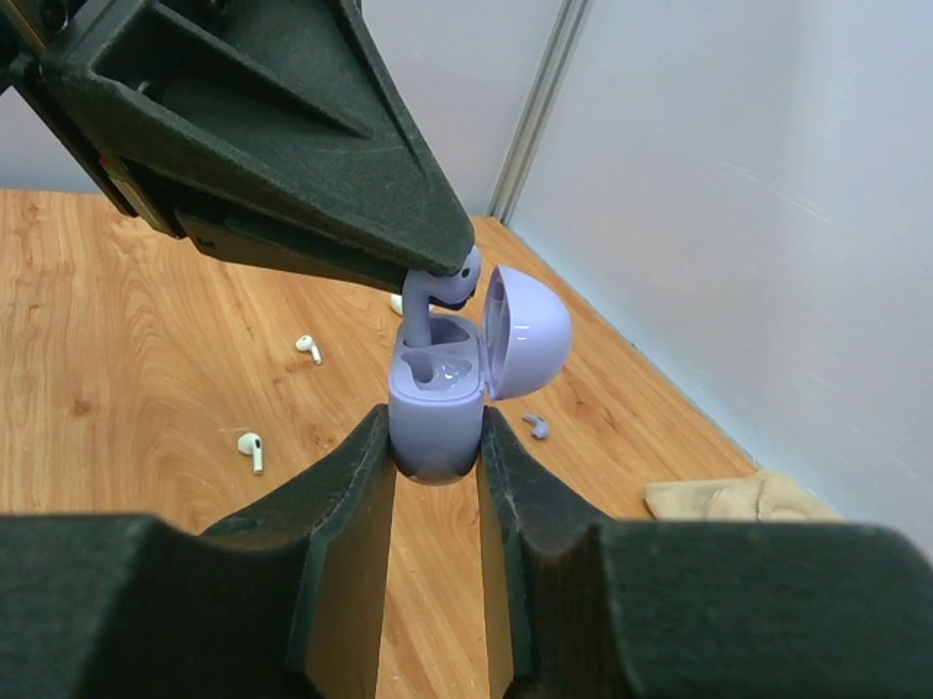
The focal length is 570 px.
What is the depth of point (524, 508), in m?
0.08
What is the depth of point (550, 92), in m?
0.85
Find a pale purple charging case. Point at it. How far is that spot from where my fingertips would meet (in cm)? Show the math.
Where the fingertips would meet: at (437, 420), depth: about 14.9 cm
Pale purple charging case: at (439, 382), depth: about 12.1 cm
Forward = object depth - fingertip depth = 12.1 - 14.9 = -2.8 cm
Right of the fingertips: about 0.2 cm
Down from the fingertips: about -1.2 cm
Total distance = sqrt(forward^2 + right^2 + down^2) = sqrt((-2.8)^2 + 0.2^2 + (-1.2)^2) = 3.1 cm
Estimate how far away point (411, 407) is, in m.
0.12
